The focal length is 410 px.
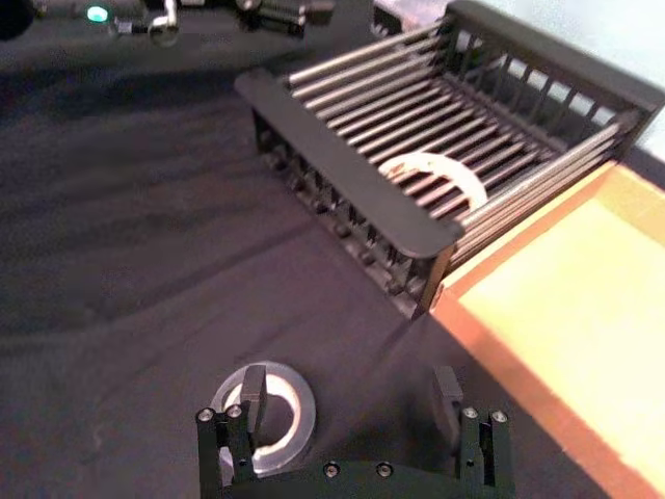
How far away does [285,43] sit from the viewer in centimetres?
52.4

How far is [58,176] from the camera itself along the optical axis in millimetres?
379

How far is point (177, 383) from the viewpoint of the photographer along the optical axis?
0.864 ft

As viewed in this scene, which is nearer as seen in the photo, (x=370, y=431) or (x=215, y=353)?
(x=370, y=431)

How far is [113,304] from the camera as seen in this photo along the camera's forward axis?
29.8 centimetres

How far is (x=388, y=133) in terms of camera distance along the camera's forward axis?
16.04 inches

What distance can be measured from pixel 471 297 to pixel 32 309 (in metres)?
0.320

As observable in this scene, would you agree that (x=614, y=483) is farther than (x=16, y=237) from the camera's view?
No

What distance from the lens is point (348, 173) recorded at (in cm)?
25.3

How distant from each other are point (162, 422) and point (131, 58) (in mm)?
453

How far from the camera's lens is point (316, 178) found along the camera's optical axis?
0.344 metres

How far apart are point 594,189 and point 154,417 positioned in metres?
0.378

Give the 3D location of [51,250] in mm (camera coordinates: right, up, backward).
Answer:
(-229, 5, -327)

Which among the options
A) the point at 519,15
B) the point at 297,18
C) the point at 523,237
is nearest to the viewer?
the point at 523,237

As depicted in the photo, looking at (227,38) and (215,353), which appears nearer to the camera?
(215,353)

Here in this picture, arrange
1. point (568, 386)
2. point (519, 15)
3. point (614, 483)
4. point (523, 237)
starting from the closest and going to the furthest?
1. point (614, 483)
2. point (568, 386)
3. point (523, 237)
4. point (519, 15)

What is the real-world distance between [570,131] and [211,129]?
0.345m

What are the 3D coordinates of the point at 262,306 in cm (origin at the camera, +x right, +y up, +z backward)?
(-5.3, -3.6, -29.7)

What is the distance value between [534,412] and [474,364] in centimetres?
4.4

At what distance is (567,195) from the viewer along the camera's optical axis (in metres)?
0.308

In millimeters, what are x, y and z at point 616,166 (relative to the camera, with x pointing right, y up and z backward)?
(229, 72, -330)

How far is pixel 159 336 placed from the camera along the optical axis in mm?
283

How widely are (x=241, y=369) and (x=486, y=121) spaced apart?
1.091ft
